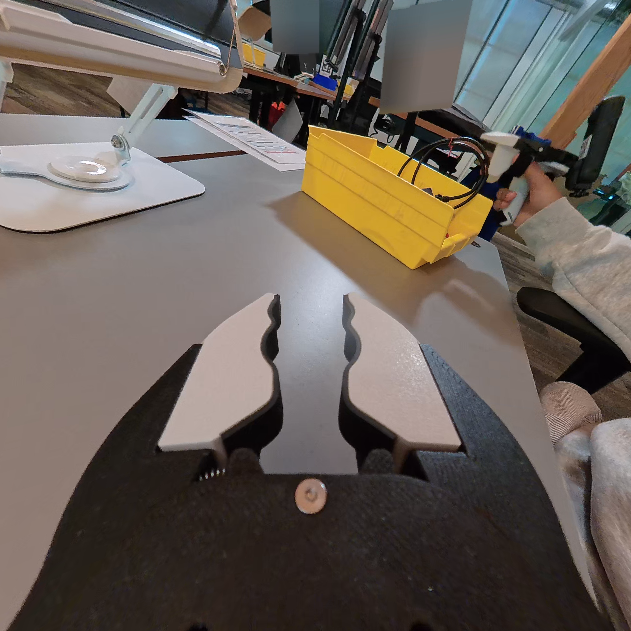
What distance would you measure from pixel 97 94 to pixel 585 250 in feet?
13.545

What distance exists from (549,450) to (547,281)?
3.830 metres

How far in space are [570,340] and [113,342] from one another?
2959mm

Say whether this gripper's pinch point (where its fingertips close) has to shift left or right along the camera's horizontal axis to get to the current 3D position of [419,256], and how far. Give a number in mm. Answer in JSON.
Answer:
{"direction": "right", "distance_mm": 155}

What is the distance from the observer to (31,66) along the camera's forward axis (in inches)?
105.07

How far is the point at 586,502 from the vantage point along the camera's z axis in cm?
24.3

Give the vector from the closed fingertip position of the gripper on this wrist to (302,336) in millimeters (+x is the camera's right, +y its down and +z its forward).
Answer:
(-10, 28, 98)

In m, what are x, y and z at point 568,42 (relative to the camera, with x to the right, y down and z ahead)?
(3.795, -4.106, 3.978)

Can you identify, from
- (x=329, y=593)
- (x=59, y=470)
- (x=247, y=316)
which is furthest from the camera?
(x=59, y=470)

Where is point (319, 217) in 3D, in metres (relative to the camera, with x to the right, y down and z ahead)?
(0.007, -0.165, 0.446)

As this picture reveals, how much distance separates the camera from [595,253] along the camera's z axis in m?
0.385

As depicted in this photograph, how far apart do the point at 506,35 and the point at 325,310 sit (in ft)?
24.016

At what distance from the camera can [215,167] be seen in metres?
0.455

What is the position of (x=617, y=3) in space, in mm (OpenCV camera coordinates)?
(3883, -4010, 3405)

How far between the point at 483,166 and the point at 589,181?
15.4 cm

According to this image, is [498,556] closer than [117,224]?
Yes

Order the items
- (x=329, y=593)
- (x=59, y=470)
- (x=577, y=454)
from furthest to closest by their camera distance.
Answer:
(x=577, y=454) > (x=59, y=470) > (x=329, y=593)

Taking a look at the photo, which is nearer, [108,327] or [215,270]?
[108,327]

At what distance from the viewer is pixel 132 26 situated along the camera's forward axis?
0.209 meters

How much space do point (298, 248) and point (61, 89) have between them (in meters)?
3.787

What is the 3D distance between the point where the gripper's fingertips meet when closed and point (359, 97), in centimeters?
163.3

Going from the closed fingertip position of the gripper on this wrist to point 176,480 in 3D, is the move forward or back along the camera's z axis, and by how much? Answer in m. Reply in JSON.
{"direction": "back", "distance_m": 0.088}

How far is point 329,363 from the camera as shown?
0.228 meters

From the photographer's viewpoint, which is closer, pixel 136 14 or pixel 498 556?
pixel 498 556

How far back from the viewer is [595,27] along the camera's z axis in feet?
12.202

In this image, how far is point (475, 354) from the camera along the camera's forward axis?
0.999 feet

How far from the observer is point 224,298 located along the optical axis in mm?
244
